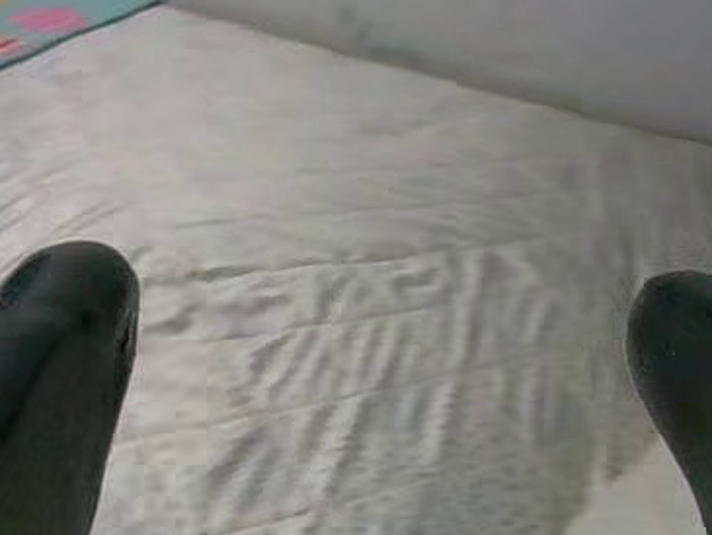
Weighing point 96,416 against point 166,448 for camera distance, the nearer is point 96,416.
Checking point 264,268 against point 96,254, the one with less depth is point 96,254.
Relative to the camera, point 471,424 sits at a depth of 651 mm.
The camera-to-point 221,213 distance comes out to 854 mm.
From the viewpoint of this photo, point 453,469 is 606 mm away.
